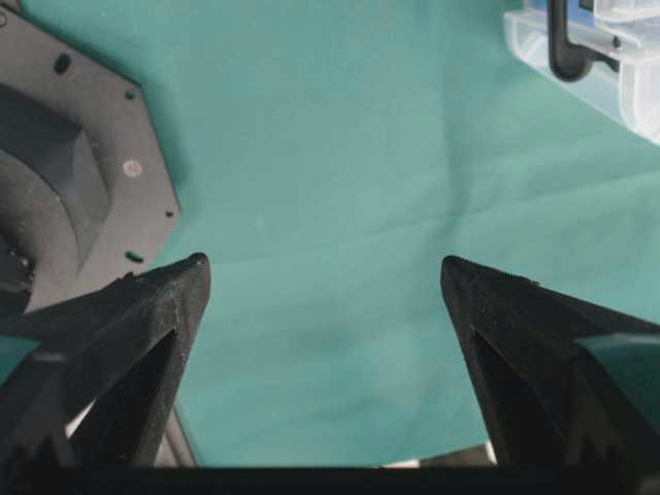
Between the surface at x=375, y=385 and the surface at x=599, y=275, how far is it? Answer in a sentence.
=> I'd say 0.195m.
Which one is more distant from the lens: the surface at x=57, y=374 or the surface at x=327, y=310? Tell me briefly.
=> The surface at x=327, y=310.
How far away from the viewer does the surface at x=360, y=393 sit? Tell me briefly.
=> Maybe 0.534m.
dist the surface at x=57, y=374 to the surface at x=274, y=246? Tell me briefly.
=> About 0.368m apart.
For this image, determine the depth of the surface at x=376, y=48. Tell me briefly.
=> Approximately 0.405m.
Range to the surface at x=375, y=385? Answer in a sentence.
=> I'd say 0.532m.
For this image, is the surface at x=599, y=275 less than 1.1m away from the camera?
=> yes
